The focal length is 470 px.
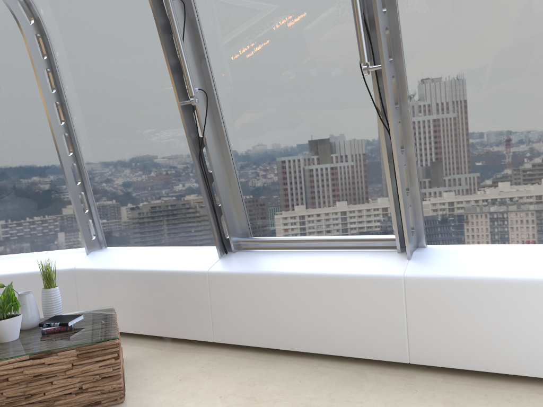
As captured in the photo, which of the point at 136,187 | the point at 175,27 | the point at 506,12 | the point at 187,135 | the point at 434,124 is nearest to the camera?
the point at 506,12

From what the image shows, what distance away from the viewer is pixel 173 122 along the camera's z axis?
158 inches

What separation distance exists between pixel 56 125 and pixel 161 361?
235 cm

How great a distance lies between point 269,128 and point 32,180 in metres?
2.62

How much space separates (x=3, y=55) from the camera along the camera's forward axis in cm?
428

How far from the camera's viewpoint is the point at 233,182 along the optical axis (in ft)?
12.9

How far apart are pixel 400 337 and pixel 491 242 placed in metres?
0.92

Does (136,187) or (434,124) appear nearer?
(434,124)

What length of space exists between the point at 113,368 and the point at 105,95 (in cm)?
243

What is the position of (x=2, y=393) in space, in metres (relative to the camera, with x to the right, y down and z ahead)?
(-1.54, 1.09, 2.70)

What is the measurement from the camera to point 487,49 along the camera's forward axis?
2.83m

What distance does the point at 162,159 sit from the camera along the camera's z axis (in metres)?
4.21

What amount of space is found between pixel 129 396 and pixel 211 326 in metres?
0.90

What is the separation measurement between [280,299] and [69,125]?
270cm

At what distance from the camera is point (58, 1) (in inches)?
156

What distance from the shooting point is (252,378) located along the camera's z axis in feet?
10.3

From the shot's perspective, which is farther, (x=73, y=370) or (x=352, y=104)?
(x=352, y=104)

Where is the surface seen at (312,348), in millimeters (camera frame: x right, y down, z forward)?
(295, 1043, 3371)

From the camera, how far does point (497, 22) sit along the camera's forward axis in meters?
2.76

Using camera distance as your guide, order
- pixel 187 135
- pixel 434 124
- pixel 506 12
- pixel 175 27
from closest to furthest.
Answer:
1. pixel 506 12
2. pixel 434 124
3. pixel 175 27
4. pixel 187 135

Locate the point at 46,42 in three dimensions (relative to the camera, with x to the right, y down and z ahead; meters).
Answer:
(-2.03, -1.45, 4.25)

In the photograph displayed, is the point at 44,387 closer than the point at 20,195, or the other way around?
the point at 44,387

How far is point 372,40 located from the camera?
9.51ft
